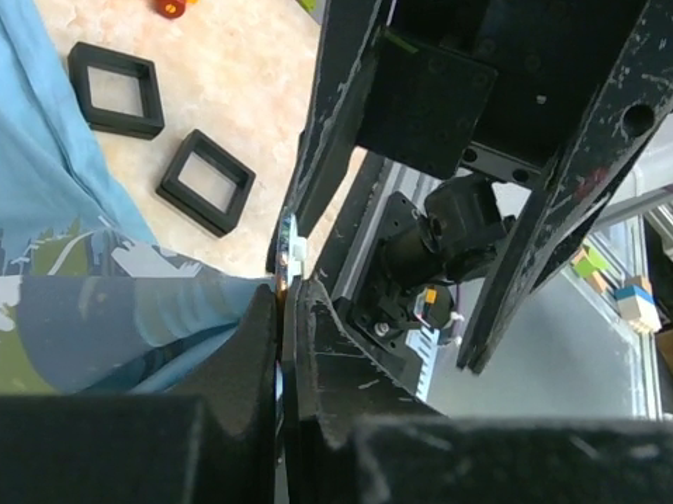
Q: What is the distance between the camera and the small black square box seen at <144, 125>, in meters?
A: Close to 0.496m.
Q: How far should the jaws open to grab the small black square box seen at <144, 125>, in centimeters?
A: About 7.2cm across.
